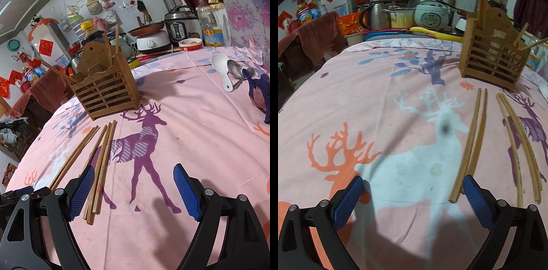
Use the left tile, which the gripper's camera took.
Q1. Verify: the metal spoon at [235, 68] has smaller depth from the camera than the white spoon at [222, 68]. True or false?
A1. True

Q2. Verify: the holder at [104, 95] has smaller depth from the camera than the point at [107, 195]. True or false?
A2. False

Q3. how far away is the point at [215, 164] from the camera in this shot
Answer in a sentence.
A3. From where the picture was taken, the point at [215, 164] is about 13.4 cm away.

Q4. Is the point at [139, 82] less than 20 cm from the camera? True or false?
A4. False

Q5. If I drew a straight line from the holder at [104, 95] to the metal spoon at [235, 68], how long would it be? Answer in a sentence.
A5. The real-world distance between the holder at [104, 95] and the metal spoon at [235, 68] is approximately 36.4 cm.

